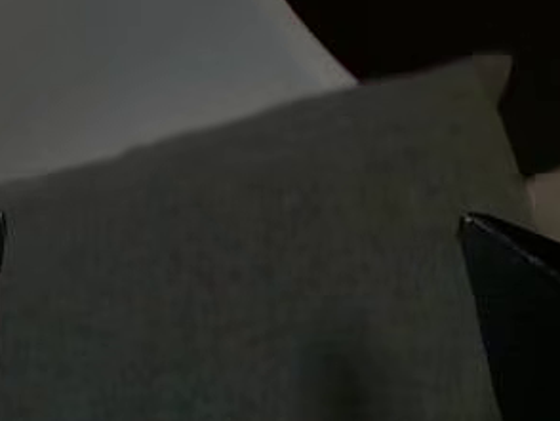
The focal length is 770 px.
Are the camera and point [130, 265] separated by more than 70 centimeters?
No
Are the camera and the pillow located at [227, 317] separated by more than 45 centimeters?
No
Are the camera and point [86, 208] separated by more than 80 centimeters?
No
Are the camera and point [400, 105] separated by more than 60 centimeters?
No
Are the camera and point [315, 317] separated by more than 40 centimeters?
No
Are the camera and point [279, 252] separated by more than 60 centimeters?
No
